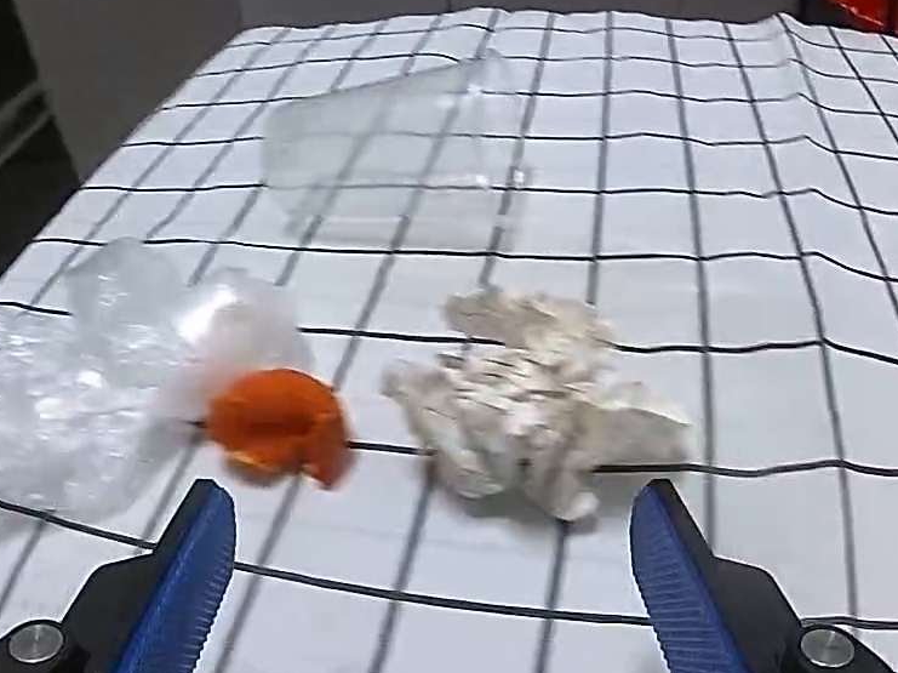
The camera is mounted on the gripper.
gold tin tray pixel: not in view
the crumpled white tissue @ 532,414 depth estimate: 17.0cm
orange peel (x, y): 278,426
